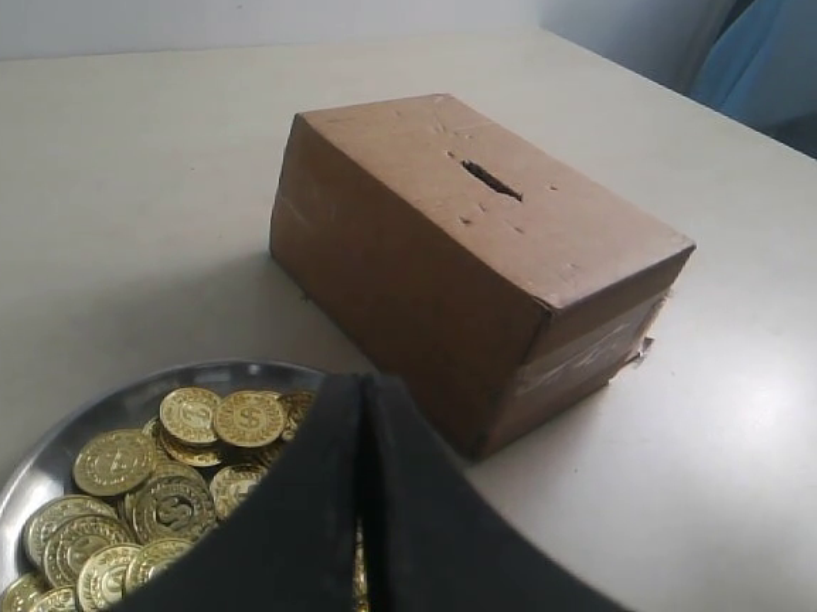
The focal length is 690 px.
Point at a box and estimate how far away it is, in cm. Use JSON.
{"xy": [463, 257], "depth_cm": 33.1}
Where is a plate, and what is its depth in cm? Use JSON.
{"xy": [54, 448], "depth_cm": 31.3}
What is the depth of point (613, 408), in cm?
42.2
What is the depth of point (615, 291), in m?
0.34
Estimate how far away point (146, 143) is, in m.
0.58
